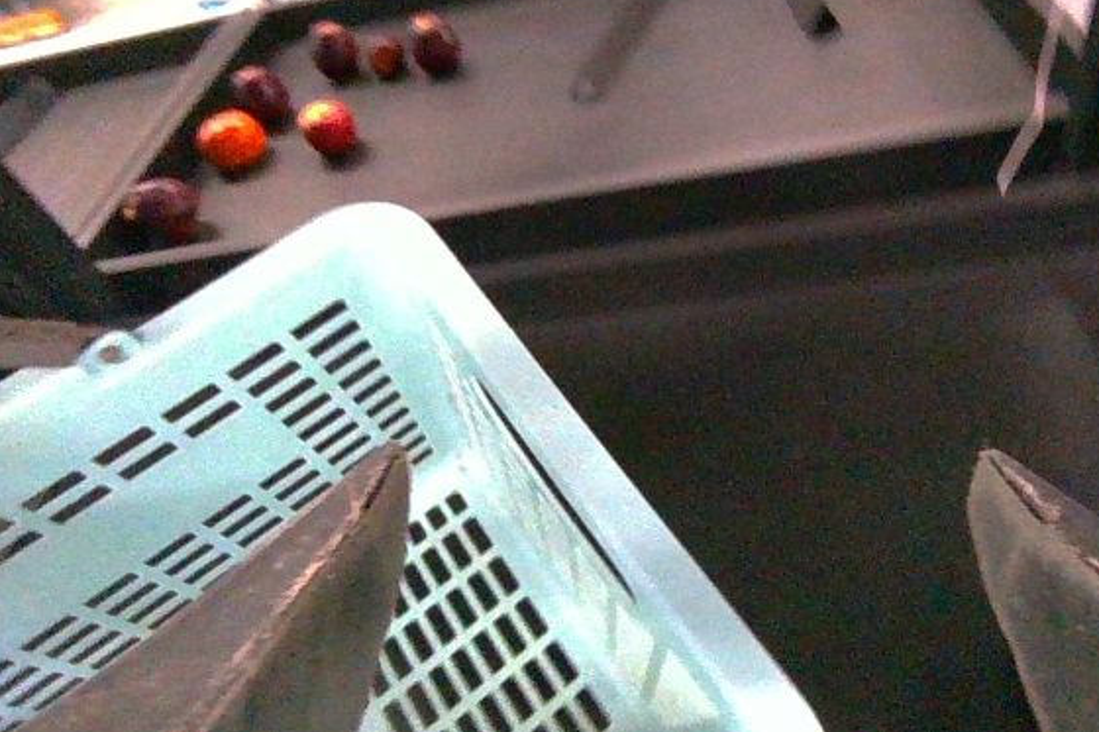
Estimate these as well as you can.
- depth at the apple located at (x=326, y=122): 106.9 cm.
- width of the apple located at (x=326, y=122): 6.9 cm.
